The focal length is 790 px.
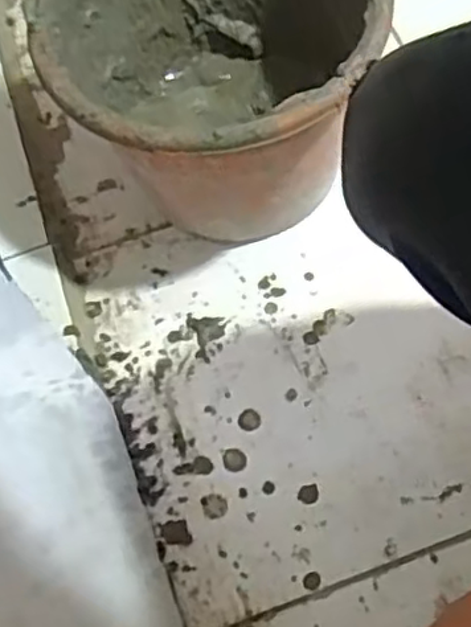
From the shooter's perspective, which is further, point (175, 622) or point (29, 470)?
point (29, 470)

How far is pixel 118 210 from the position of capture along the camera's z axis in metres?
0.757

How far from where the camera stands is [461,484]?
58.4cm

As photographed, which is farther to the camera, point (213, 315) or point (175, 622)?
point (213, 315)

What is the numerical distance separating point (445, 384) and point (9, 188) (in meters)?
0.436

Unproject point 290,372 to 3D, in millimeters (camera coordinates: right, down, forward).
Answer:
(45, 48, 649)

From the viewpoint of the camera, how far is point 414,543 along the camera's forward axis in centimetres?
57.0

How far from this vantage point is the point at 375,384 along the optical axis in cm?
63.2

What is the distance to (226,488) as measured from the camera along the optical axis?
0.609 meters

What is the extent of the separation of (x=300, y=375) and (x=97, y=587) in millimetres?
222

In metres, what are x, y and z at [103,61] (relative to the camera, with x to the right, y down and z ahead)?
(-0.114, -0.219, 0.698)

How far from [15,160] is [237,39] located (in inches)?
9.57

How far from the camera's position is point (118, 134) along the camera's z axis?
0.552 meters

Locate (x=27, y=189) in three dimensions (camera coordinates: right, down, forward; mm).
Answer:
(-195, -116, 762)

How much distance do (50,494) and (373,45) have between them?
0.421 m

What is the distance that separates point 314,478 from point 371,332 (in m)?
0.132

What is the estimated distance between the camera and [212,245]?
2.350 feet

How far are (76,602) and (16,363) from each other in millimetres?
207

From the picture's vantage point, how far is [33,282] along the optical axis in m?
0.697

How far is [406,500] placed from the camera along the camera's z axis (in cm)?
58.5

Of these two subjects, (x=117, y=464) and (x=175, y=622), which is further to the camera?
(x=117, y=464)
